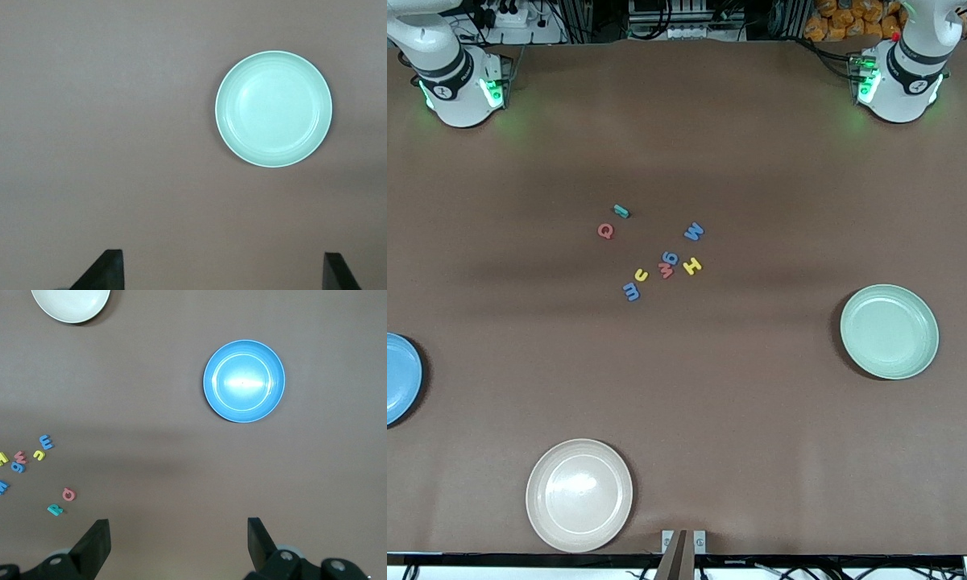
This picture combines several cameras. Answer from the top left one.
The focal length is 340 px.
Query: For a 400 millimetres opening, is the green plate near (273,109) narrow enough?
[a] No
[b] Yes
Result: [b] Yes
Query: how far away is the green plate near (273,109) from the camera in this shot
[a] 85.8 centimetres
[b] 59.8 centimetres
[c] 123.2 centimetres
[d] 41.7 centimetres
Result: [b] 59.8 centimetres
